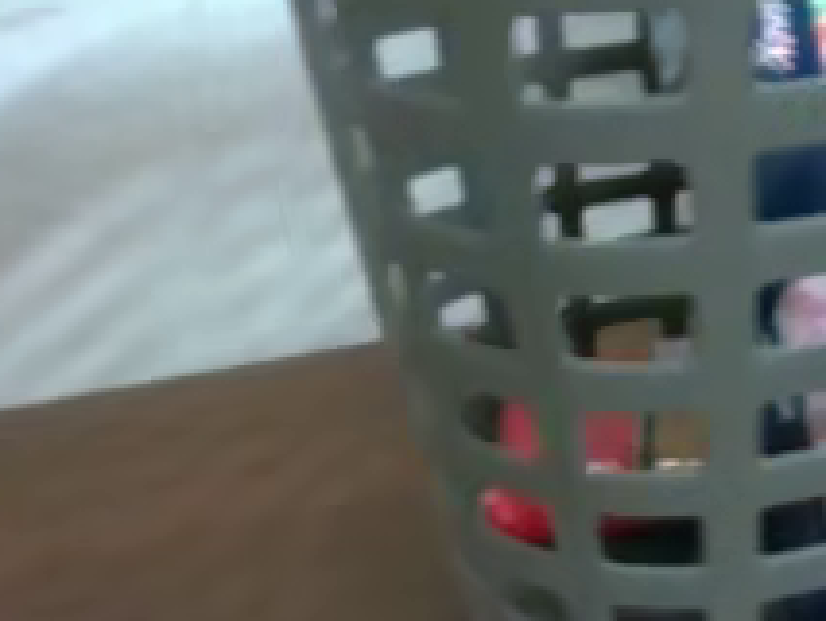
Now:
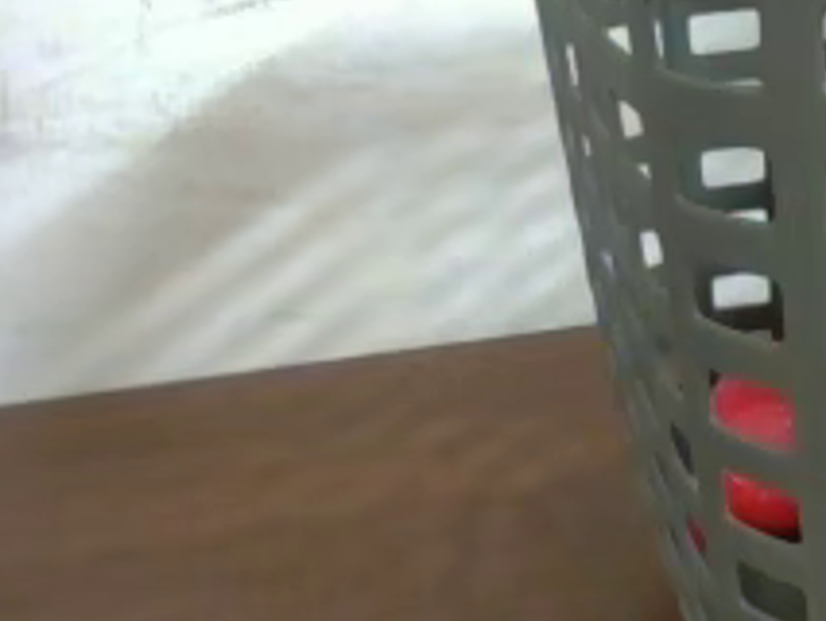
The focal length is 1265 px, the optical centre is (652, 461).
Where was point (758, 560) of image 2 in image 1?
[520, 570]
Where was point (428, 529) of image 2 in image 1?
[230, 555]
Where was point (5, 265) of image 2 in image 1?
out of view
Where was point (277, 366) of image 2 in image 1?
[73, 395]
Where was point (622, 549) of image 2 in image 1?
[429, 563]
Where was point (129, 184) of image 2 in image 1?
out of view
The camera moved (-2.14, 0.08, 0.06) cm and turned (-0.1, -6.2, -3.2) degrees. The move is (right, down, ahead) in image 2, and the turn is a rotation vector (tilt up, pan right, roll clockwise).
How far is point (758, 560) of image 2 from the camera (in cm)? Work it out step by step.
Match in image 1: (520, 570)
Lens distortion: small
With the camera's turn undone = (520, 570) rotated by (0.1, 6.2, 3.2) degrees = (652, 563)
Disparity in x = 652 - 758 = -106 px
Pixels from centre = 652 - 652 = 0 px
Depth = (focal length × move right - pixels from centre × move ahead) / disparity = (1265 × (-2.14) - 0 × 0.06) / (-106) = (-2707.1 - 0) / (-106) = -2707.1 / (-106) = 25.5 cm
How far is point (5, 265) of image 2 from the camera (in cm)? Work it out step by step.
Match in image 1: out of view, so can't triangulate
Depth by eye ≈ 56.8 cm
